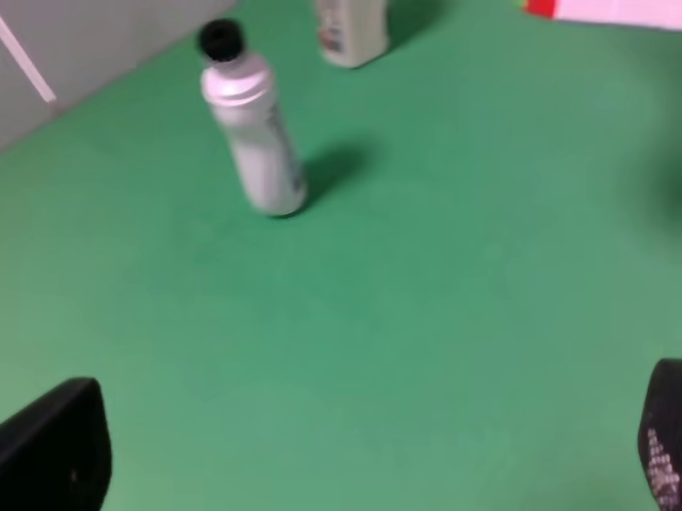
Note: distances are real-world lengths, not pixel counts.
The Euclidean distance from pixel 622,46 to pixel 250,371 measures 14.8 in.
From where the picture was taken, pixel 471,386 is about 15.1 in away.
The camera sees pixel 286,397 at a depth of 15.6 in.
The distance from the camera to pixel 148,290 is 17.7 in.
Between pixel 250,371 and pixel 622,46, the lens is nearest to pixel 250,371.
